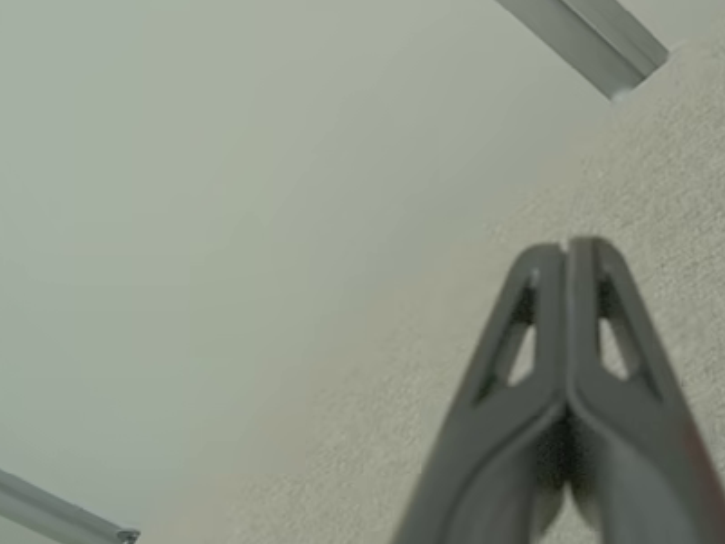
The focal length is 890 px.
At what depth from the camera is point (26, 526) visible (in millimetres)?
1398

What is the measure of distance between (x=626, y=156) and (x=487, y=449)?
0.364 meters

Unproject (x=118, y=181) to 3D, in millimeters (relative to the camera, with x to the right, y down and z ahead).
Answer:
(-247, -95, 983)

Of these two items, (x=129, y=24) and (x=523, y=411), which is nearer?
(x=523, y=411)

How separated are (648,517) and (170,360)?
3.667ft

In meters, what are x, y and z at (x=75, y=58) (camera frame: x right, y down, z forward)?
(-0.268, -0.203, 0.894)

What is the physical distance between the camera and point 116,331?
3.730ft

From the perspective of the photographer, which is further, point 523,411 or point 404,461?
point 404,461

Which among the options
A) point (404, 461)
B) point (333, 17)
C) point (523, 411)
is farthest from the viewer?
point (333, 17)

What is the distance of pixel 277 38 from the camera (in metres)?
0.834

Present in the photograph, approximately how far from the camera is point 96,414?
49.15 inches

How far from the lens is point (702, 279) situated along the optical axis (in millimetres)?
304

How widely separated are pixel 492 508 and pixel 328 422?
0.467 metres

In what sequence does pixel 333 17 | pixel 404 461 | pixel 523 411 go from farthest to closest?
1. pixel 333 17
2. pixel 404 461
3. pixel 523 411

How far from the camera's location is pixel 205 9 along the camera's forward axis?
83.0cm

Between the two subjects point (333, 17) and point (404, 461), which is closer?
point (404, 461)

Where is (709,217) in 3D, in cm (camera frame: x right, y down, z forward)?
(13.1, -1.9, 32.1)

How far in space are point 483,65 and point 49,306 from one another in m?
0.610

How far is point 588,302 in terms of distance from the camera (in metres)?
0.093

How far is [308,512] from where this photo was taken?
478 mm

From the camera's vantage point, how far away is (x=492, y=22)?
775mm

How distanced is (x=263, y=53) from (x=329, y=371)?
37.7 centimetres

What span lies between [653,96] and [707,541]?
409 millimetres
